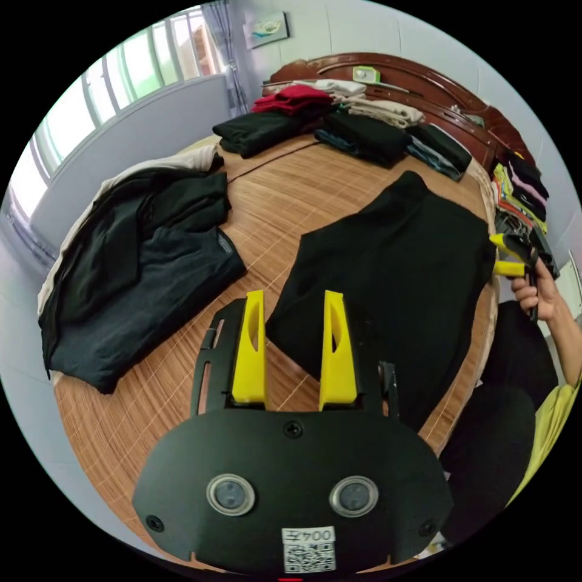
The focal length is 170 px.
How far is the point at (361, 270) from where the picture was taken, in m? 0.28 m from the camera.
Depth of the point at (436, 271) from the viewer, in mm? Estimated at 270 mm.
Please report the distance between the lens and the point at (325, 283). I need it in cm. Approximately 28 cm.
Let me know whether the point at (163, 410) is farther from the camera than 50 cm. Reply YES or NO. NO
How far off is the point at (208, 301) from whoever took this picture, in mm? Approximately 303 mm.
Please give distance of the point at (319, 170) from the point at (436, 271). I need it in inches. Looks like 18 in.
